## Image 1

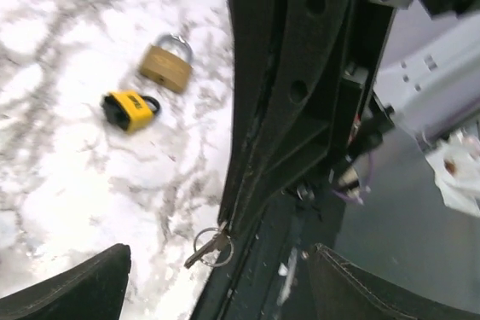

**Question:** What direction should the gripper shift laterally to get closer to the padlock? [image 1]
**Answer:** left

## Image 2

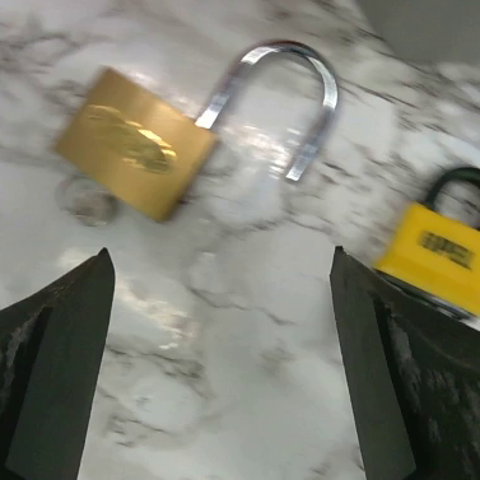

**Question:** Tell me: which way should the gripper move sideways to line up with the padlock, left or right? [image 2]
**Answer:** right

